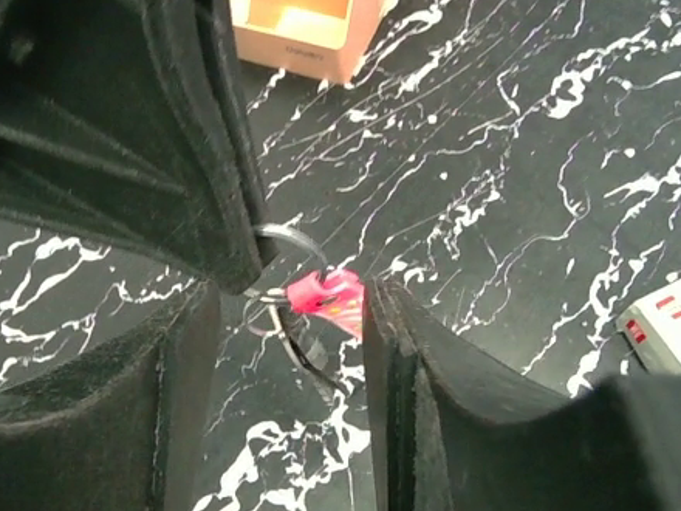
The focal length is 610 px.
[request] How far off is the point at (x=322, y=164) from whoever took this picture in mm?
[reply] 440 millimetres
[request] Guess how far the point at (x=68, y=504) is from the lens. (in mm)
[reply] 68 millimetres
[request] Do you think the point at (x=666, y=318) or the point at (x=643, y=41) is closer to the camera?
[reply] the point at (x=666, y=318)
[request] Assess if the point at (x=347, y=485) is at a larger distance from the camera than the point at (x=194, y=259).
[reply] yes
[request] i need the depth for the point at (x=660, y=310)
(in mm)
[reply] 335 millimetres
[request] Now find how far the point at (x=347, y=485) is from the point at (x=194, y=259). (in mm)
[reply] 245 millimetres
